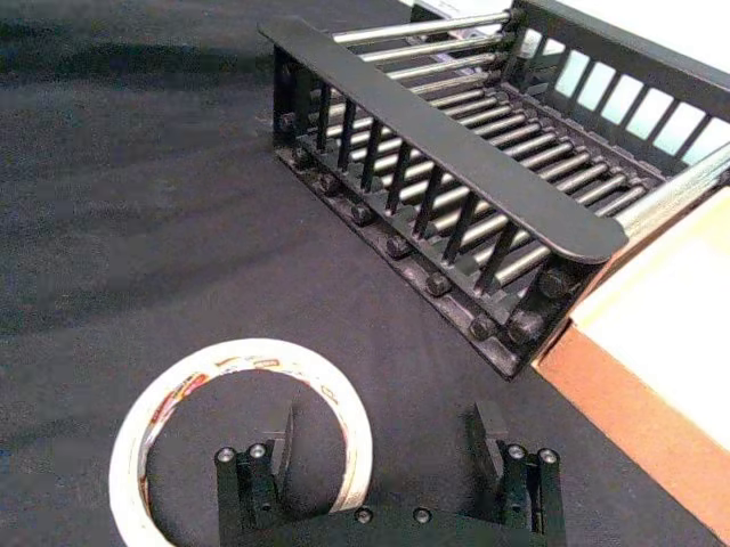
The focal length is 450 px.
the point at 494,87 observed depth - 40.5 cm
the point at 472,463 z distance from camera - 18.1 cm
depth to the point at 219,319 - 21.1 cm
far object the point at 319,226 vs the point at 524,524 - The point at 319,226
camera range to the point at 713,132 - 38.4 cm
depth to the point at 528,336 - 18.8 cm
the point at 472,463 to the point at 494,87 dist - 34.3 cm
